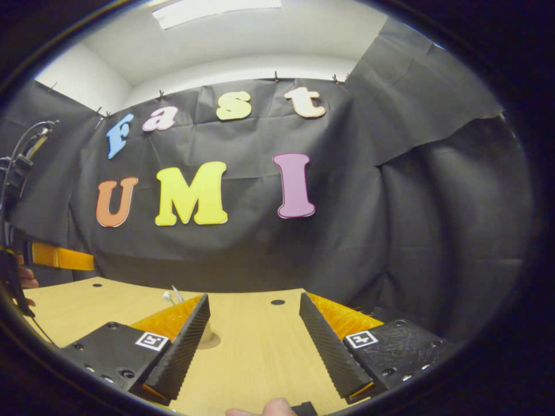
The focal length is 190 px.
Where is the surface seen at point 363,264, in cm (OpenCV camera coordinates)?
(38.4, 27.5, 72.2)

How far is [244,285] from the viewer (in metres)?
0.744

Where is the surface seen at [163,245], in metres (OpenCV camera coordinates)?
(-0.516, 0.195, 0.719)

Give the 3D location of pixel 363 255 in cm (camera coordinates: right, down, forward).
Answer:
(38.0, 22.6, 72.9)

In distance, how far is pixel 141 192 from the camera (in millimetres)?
779

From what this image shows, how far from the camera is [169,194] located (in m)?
0.779

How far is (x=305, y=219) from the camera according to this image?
0.770 m

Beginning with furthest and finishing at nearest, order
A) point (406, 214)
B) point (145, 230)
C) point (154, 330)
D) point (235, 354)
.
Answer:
point (145, 230)
point (406, 214)
point (235, 354)
point (154, 330)

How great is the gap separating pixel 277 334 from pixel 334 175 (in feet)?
2.393

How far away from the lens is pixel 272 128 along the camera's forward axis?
2.866 ft

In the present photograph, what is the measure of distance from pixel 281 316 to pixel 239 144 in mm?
847

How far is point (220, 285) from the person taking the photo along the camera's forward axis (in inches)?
28.85

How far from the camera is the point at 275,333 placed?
0.393 metres

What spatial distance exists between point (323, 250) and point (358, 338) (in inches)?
28.61

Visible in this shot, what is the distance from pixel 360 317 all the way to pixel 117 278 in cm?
112.3

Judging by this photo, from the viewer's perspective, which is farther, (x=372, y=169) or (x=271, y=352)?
(x=372, y=169)

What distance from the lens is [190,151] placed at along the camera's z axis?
0.836m

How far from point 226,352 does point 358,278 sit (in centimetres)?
63.5

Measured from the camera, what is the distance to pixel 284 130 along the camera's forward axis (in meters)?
0.866

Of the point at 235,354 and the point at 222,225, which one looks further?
the point at 222,225

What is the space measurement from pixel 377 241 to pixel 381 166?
39.1 cm

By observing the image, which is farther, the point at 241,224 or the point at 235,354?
the point at 241,224

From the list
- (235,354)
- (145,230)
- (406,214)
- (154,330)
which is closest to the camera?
(154,330)
